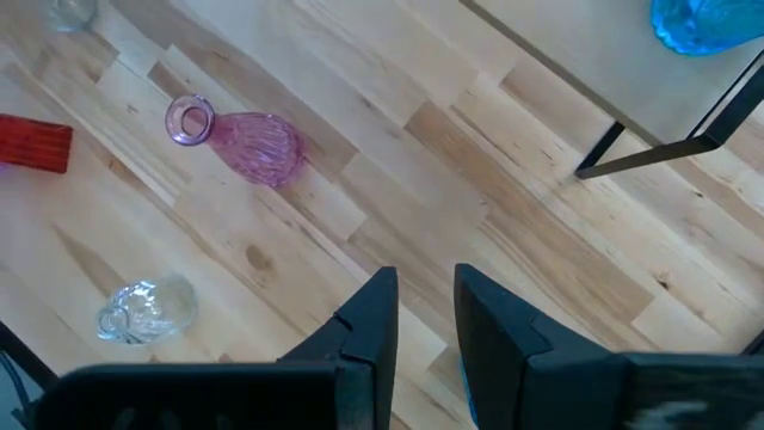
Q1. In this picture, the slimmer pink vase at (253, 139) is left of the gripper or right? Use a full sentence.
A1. To reach the slimmer pink vase at (253, 139), the hand has to go left.

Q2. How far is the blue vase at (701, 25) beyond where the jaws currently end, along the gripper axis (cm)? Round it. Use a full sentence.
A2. The forward distance from the fingertips along the gripper's pointing direction to the blue vase at (701, 25) is 12 cm.

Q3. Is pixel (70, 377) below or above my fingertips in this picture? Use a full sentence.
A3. In the picture, pixel (70, 377) is below the fingertips.

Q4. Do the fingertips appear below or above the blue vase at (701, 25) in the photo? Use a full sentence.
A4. The fingertips appear below the blue vase at (701, 25) in the photo.

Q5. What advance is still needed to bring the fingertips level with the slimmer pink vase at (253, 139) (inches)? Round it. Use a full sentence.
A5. The slimmer pink vase at (253, 139) lies ahead of the gripper tips, along the gripper axis, by 9 in.

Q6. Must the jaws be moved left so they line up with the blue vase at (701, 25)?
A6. no

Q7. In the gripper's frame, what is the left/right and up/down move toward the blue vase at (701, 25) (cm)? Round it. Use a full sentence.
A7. Aligning the claw with the blue vase at (701, 25) in the gripper's own frame takes 14 cm to the right and 8 cm up.

